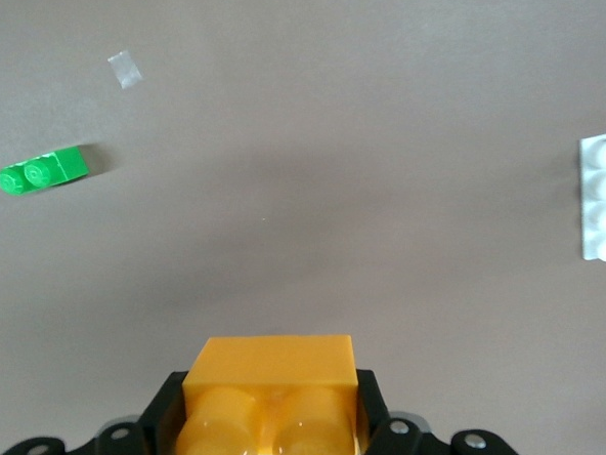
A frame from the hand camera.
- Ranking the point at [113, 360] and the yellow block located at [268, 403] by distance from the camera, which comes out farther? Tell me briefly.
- That would be the point at [113, 360].
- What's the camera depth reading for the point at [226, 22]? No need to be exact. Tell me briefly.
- I'd say 37 centimetres.
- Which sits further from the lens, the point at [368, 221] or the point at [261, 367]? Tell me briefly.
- That would be the point at [368, 221].
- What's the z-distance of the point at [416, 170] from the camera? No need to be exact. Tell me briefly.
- It's about 40 centimetres away.
